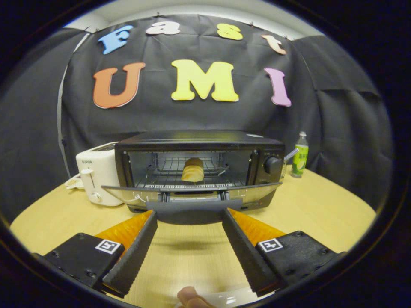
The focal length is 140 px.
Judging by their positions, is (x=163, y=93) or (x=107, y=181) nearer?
(x=107, y=181)

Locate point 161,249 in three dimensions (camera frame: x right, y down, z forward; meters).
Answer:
(-0.062, 0.167, 0.158)

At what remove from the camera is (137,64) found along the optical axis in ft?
1.806

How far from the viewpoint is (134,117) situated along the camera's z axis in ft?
1.880

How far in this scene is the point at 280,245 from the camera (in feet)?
0.199

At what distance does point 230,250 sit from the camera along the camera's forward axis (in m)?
0.163

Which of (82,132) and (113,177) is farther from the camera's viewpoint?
(82,132)

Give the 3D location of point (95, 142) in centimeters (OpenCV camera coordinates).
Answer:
(-54.4, -7.1, 54.4)

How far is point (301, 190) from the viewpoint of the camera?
35.8 centimetres

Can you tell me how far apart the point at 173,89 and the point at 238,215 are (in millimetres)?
670

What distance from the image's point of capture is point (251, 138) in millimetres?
260

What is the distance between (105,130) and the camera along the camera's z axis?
0.547 m

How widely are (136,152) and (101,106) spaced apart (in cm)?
59.0

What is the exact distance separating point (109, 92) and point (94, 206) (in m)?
0.642

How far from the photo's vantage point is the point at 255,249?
0.066 meters

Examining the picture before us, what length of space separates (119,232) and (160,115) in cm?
60.2

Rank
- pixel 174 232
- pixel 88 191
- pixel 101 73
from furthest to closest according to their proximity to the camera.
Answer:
pixel 101 73, pixel 88 191, pixel 174 232

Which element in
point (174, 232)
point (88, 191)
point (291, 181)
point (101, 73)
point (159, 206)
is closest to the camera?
point (159, 206)

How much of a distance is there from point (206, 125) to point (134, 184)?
0.479 m

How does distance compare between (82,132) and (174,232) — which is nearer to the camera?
(174,232)

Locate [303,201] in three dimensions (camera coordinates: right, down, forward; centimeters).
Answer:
(27.1, 14.0, 29.1)

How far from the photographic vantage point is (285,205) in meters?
0.282

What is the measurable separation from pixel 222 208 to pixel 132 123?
0.603m
